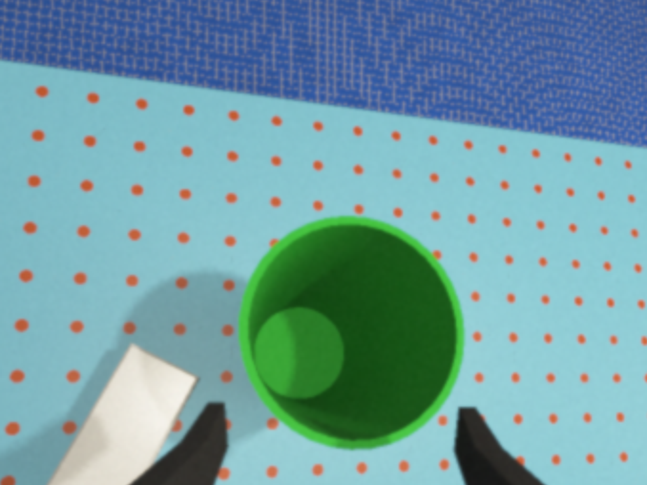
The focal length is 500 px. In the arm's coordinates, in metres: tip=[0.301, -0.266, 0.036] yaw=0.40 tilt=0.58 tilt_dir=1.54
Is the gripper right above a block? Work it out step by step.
Block: pixel (123, 428)
Going straight down, the gripper lands at: (302, 417)
Gap right in the image ≈ -0.071 m
Gap up in the image ≈ -0.007 m
Image right, in the arm's axes = (cos(yaw), sin(yaw)) = (cos(0.40), sin(0.40)) = (0.921, 0.389)
Image up, in the arm's axes = (-sin(yaw), cos(yaw)) = (-0.389, 0.921)
Move = gap right · image right + gap up · image up = -0.071 · (0.921, 0.389) + (-0.007) · (-0.389, 0.921) = (-0.063, -0.034) m
New position = tip + move = (0.301, -0.266) + (-0.063, -0.034) = (0.238, -0.300) m
Length of the move = √((-0.063)² + (-0.034)²) = 0.072 m
Lined up (within 0.02 m)? 0.072 ≥ 0.02, so no
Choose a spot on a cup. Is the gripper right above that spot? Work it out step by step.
Cup: pixel (352, 333)
Going straight down, the gripper lands at: (302, 417)
Gap right in the image ≈ 0.037 m
Gap up in the image ≈ 0.041 m
Image right, in the arm's axes = (cos(yaw), sin(yaw)) = (cos(0.40), sin(0.40)) = (0.921, 0.389)
Image up, in the arm's axes = (-sin(yaw), cos(yaw)) = (-0.389, 0.921)
Move = gap right · image right + gap up · image up = 0.037 · (0.921, 0.389) + 0.041 · (-0.389, 0.921) = (0.018, 0.052) m
New position = tip + move = (0.301, -0.266) + (0.018, 0.052) = (0.319, -0.214) m
Length of the move = √(0.018² + 0.052²) = 0.055 m
Lined up (within 0.02 m)? 0.055 ≥ 0.02, so no
